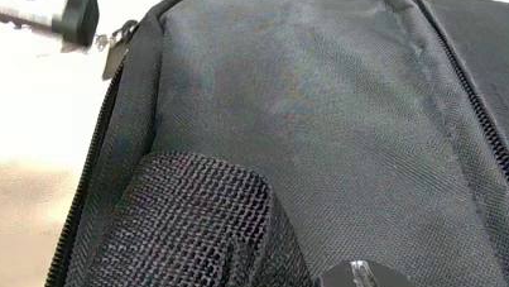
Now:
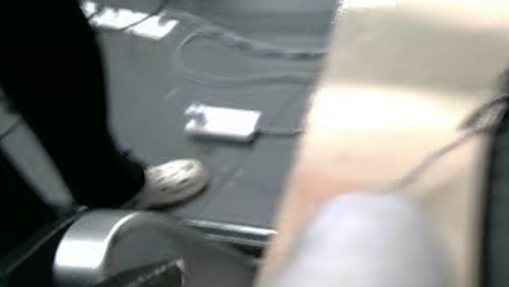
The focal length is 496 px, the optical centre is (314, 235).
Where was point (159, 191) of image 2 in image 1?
out of view
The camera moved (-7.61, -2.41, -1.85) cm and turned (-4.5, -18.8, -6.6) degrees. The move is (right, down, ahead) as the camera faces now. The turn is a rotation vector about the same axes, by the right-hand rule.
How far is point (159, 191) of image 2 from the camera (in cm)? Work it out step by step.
In image 1: out of view, so can't triangulate
Estimated depth ≈ 101.1 cm
